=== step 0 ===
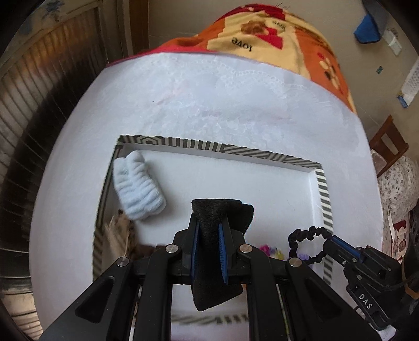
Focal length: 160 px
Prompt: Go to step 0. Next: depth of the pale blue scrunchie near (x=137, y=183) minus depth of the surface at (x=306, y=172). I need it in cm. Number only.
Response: -9.3

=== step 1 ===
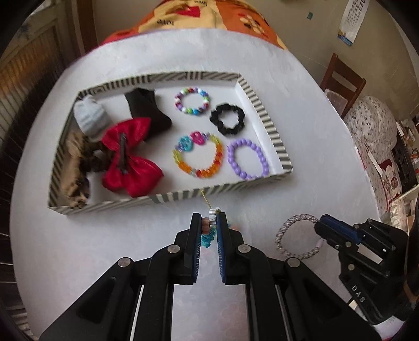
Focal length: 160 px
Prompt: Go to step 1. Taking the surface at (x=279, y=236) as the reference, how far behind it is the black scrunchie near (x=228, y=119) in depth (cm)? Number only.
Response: 9.7

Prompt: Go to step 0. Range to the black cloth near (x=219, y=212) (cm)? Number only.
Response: 11.2

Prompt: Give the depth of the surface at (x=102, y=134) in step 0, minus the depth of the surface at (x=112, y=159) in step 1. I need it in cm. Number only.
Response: 4.9

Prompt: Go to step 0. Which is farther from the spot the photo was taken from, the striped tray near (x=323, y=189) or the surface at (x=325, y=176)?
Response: surface at (x=325, y=176)

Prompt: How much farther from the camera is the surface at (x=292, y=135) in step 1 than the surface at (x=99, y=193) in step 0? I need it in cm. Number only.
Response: 8.9

